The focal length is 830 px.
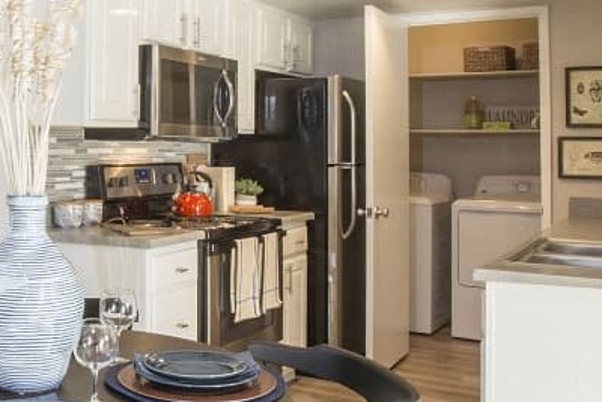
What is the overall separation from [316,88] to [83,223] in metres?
1.61

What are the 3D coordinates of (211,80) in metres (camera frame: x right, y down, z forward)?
(-0.47, -0.61, 4.21)

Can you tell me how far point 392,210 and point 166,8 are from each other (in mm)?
1870

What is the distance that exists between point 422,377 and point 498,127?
2.16 m

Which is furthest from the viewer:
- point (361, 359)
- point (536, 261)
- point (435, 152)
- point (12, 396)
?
point (435, 152)

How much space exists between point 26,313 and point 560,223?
3.45 metres

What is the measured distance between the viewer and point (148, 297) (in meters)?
3.40

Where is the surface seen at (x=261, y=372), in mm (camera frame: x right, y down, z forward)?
(-90, 370, 1779)

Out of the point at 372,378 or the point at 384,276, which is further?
the point at 384,276

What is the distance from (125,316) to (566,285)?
4.41 ft

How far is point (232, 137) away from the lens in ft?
14.8

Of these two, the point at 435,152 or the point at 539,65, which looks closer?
the point at 539,65

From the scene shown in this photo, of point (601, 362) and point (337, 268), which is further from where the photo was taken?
point (337, 268)

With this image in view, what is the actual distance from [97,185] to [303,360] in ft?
7.53

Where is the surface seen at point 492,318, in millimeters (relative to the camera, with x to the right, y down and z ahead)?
(571, 358, 2615)

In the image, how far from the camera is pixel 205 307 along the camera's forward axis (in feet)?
12.4

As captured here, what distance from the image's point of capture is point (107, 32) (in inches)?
139

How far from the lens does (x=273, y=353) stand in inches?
80.4

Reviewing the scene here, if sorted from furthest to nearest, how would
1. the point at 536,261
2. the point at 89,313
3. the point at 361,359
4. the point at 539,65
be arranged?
the point at 539,65 → the point at 536,261 → the point at 89,313 → the point at 361,359

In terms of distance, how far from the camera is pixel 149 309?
3414 mm

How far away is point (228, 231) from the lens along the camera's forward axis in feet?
12.9

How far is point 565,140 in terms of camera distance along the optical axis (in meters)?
5.41

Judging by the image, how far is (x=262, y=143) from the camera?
489 cm
